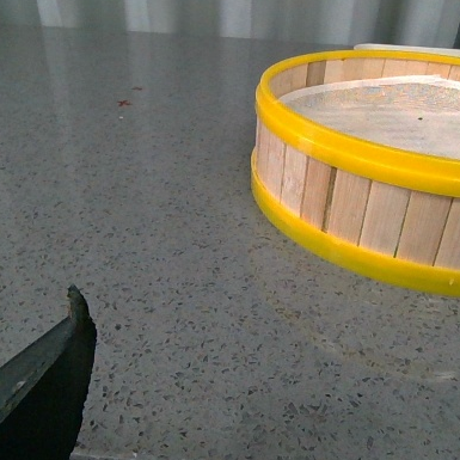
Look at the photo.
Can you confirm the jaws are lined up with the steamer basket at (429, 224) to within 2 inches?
nope
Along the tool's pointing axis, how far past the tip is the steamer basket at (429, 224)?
10.7 centimeters
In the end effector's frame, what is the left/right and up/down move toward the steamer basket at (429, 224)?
right by 7.3 centimeters, down by 3.6 centimeters
